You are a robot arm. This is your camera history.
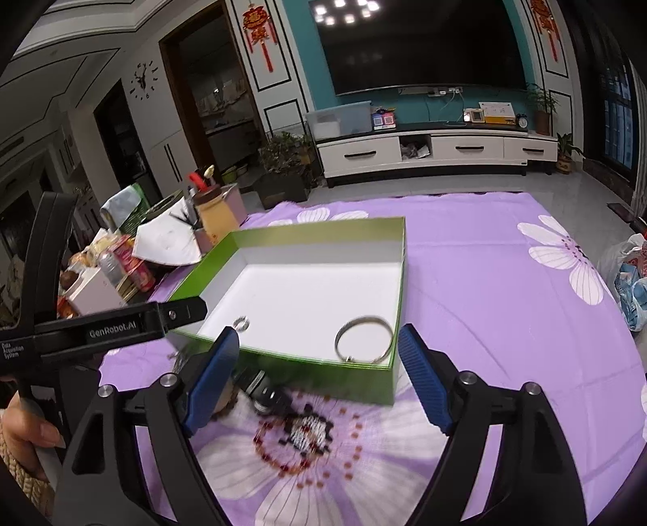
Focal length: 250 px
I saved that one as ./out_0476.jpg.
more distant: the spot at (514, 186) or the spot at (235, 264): The spot at (514, 186)
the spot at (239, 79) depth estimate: 3.04 m
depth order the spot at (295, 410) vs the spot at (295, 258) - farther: The spot at (295, 258)
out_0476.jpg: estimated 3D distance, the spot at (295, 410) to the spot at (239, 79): 4.38 m
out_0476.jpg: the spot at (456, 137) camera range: 1.42 m
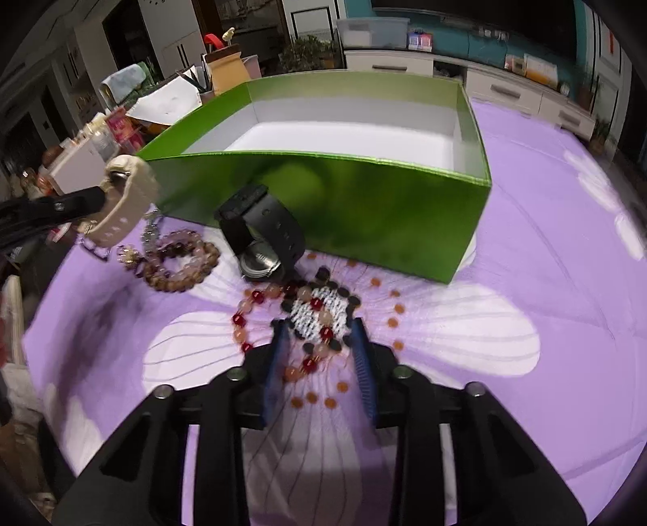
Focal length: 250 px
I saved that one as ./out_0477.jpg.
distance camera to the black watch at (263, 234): 0.11 m
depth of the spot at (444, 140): 0.23 m
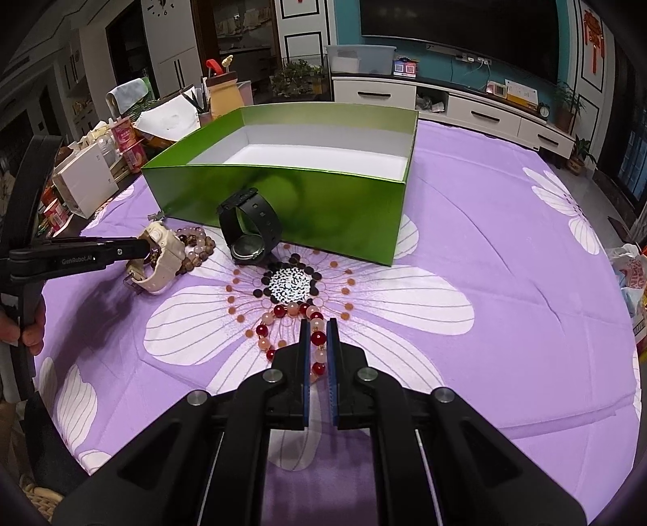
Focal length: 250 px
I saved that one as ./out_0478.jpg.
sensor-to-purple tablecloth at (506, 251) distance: 0.19 m
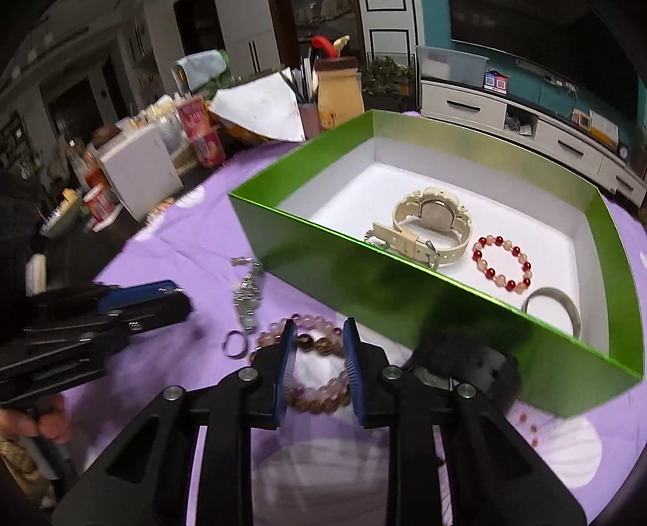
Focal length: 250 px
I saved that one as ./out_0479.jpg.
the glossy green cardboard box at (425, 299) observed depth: 0.10 m
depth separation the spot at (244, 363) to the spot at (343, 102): 0.15 m
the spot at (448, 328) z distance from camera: 0.10 m
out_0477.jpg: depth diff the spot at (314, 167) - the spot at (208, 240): -0.08 m
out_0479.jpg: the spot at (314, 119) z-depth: 0.35 m
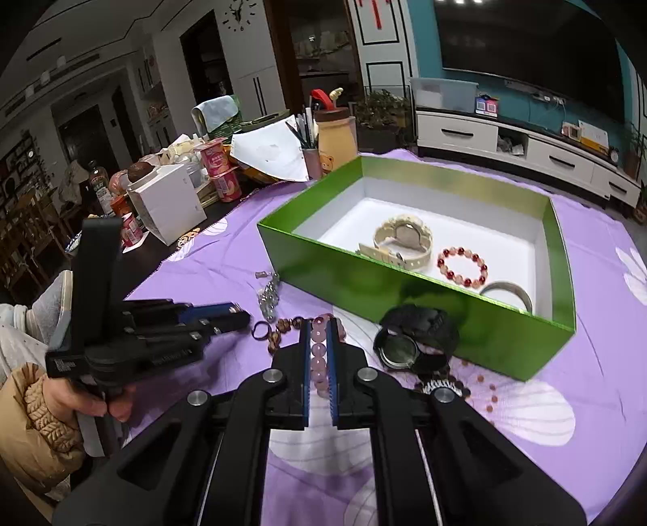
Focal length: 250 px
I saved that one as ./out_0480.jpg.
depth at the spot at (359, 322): 0.22 m
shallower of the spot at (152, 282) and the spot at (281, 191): The spot at (152, 282)
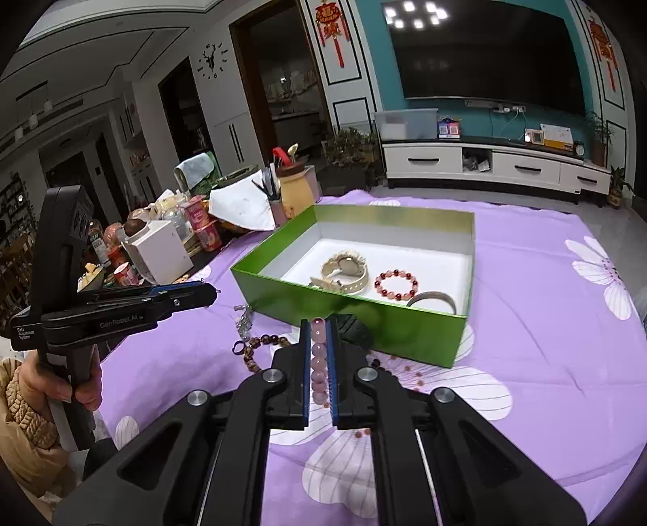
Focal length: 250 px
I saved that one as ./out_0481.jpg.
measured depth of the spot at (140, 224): 0.43 m
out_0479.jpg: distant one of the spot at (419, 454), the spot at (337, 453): The spot at (337, 453)
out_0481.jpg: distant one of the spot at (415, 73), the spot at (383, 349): The spot at (415, 73)
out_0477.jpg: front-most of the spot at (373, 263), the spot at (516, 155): The spot at (373, 263)
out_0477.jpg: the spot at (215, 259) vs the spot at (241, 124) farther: The spot at (241, 124)
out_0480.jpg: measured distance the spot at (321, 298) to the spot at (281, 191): 0.28 m
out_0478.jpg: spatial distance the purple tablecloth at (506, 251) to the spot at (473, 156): 0.22 m
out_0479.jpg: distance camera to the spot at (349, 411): 0.12 m
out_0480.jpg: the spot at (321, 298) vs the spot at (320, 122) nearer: The spot at (321, 298)
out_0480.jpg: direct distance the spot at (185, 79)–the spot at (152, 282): 3.88 m
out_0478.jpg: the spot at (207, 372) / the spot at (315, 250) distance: 0.13 m
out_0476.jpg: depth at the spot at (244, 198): 2.38 m
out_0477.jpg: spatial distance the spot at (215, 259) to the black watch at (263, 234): 0.08 m
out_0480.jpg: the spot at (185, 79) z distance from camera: 2.50 m
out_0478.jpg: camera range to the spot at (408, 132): 0.28 m
